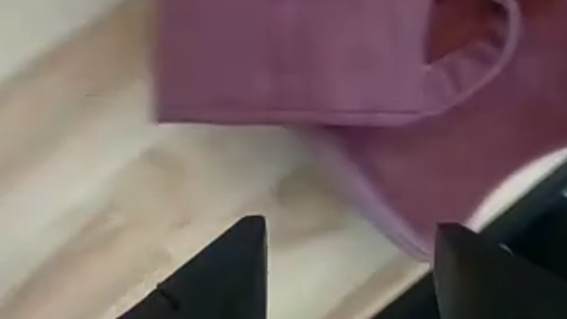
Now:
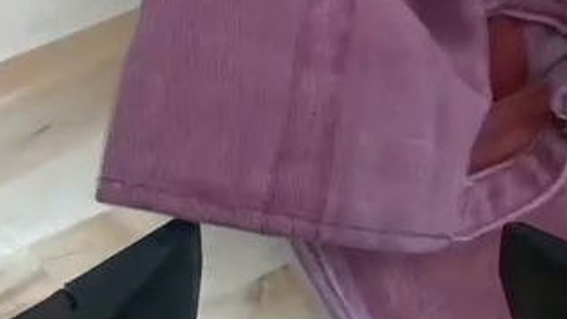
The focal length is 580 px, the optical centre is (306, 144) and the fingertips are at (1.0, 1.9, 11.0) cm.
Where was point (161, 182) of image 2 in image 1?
[197, 102]
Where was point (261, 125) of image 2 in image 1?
[253, 51]
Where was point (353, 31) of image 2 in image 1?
out of view
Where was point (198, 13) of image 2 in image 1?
out of view
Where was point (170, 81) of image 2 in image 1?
[189, 29]
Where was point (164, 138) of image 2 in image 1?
[194, 70]
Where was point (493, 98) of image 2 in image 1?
out of view
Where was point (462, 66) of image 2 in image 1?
out of view
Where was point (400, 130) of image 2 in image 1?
[361, 37]
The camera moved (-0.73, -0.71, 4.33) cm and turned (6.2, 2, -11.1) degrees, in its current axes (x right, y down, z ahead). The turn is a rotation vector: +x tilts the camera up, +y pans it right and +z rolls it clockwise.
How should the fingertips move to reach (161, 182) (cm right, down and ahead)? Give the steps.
Same point in image 1: (197, 102)
Lens distortion: small
With the camera's turn undone = (197, 102) rotated by (-6.2, -2, 11.1) degrees = (181, 142)
Disparity in y = 142 - 182 = -40 px
Pixels from centre = 142 - 144 = -2 px
Depth = (focal length * move down - pixels from centre * move ahead) / disparity = (580 * (-0.71) - (-2) * 4.33) / (-40) = (-411.8 - (-8.66)) / (-40) = -403.14 / (-40) = 10.1 cm
Right of the camera = (x - centre x) * depth / focal length = (161 - 306) * 10.1 / 580 = -2.5 cm
Down from the camera = (y - centre y) * depth / focal length = (182 - 144) * 10.1 / 580 = 0.7 cm
Offset = (right, down, depth) - fingertips = (-2.5, 0.7, 10.1) - (1.0, 1.9, 11.0) = (-3.5, -1.2, -0.9) cm
Would the fingertips close on that exact spot? maybe
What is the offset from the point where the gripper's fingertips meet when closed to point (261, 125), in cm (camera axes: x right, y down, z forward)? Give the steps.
Same point in image 1: (253, 51)
Lens distortion: small
With the camera's turn undone = (253, 51) rotated by (-6.2, -2, 11.1) degrees = (246, 104)
Disparity in y = 104 - 125 = -21 px
Pixels from centre = 104 - 144 = -40 px
Depth = (focal length * move down - pixels from centre * move ahead) / disparity = (580 * (-0.71) - (-40) * 4.33) / (-21) = (-411.8 - (-173.2)) / (-21) = -238.6 / (-21) = 11.4 cm
Right of the camera = (x - centre x) * depth / focal length = (261 - 306) * 11.4 / 580 = -0.9 cm
Down from the camera = (y - centre y) * depth / focal length = (125 - 144) * 11.4 / 580 = -0.4 cm
Offset = (right, down, depth) - fingertips = (-0.9, -0.4, 11.4) - (1.0, 1.9, 11.0) = (-1.9, -2.3, 0.4) cm
Would the fingertips close on that exact spot? no
